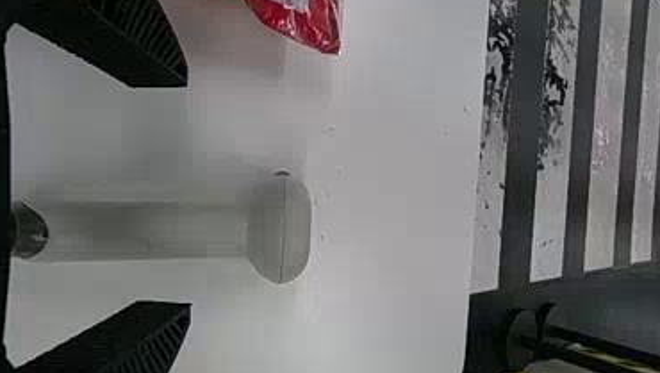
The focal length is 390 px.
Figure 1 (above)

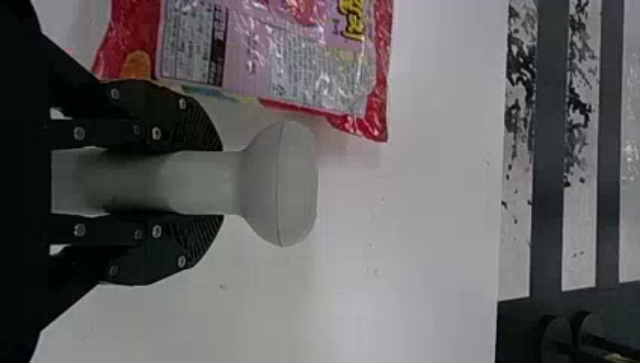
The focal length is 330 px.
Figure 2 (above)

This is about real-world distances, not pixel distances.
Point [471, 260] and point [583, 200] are 215.6 centimeters apart.
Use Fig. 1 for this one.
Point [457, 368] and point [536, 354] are 202.9 centimeters apart.
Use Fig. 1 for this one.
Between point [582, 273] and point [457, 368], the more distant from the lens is point [582, 273].
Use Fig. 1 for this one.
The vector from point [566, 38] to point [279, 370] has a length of 259.1 centimeters.
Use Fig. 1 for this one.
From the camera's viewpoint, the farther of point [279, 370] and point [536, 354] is point [536, 354].
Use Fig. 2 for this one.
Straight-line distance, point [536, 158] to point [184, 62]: 203.3 centimeters.
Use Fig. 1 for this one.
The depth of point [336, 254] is 32.6 centimeters.
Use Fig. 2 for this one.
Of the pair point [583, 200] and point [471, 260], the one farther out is point [583, 200].
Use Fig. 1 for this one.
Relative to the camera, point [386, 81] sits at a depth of 35.3 centimeters.
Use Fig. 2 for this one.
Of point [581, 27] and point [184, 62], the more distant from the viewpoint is point [581, 27].
